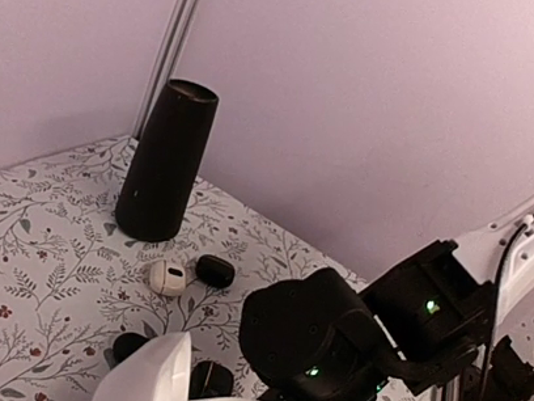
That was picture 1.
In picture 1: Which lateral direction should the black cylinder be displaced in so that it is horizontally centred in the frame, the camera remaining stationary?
Right
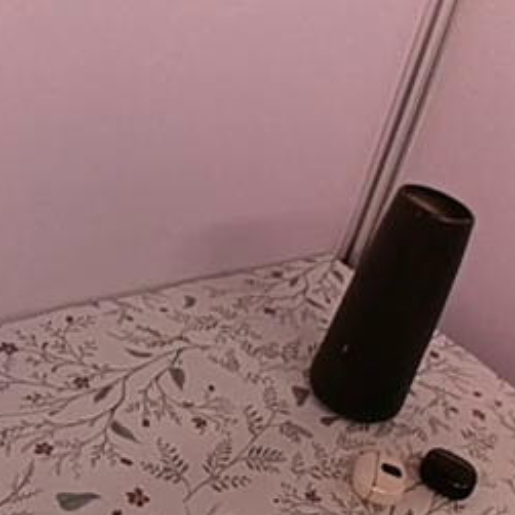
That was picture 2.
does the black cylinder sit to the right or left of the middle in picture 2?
Right
